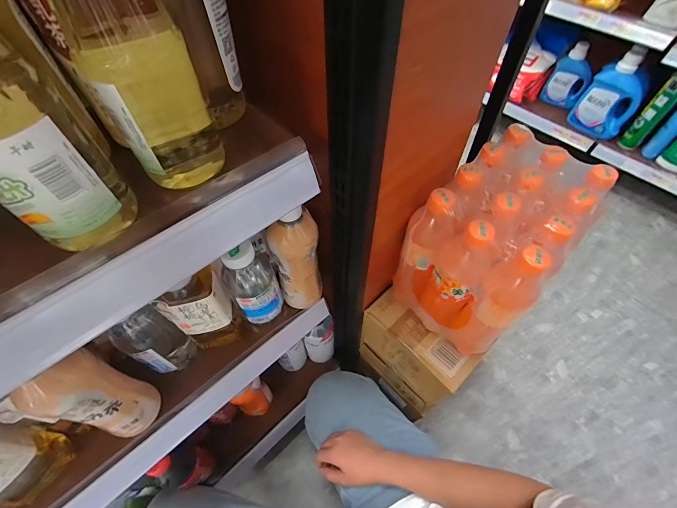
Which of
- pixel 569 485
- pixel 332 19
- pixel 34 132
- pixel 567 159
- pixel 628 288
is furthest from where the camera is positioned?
pixel 628 288

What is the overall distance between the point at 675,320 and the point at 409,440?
39.25 inches

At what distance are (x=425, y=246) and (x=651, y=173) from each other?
126.3cm

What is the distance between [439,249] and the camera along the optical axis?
40.6cm

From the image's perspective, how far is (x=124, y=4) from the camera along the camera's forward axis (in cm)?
17.7

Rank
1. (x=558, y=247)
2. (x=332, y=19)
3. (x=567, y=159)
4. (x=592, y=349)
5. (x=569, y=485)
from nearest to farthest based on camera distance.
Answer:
1. (x=332, y=19)
2. (x=558, y=247)
3. (x=567, y=159)
4. (x=569, y=485)
5. (x=592, y=349)

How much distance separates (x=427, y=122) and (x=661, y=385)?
41.31 inches

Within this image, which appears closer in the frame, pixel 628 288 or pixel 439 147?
pixel 439 147

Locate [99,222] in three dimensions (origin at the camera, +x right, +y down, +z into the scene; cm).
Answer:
(-15.9, -2.1, 21.6)

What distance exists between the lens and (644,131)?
1.117 meters

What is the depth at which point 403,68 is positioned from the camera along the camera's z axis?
0.430 metres

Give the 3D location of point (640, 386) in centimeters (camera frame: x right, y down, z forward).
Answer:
(83.6, 36.7, 89.9)

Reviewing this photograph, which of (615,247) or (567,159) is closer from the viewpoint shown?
(567,159)

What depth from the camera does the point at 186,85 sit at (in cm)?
21.7

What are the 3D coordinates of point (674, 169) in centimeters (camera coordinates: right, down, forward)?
(114.6, -28.8, 110.6)

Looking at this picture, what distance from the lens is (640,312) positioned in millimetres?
1023

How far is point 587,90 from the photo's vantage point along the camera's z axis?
1267mm

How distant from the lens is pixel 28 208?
0.188m

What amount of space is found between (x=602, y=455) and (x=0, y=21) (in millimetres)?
1252

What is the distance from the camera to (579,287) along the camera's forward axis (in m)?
1.082

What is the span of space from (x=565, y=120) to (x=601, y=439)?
117.3 centimetres

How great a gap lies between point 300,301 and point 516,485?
367 millimetres

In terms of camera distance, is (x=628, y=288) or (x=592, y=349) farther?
(x=628, y=288)
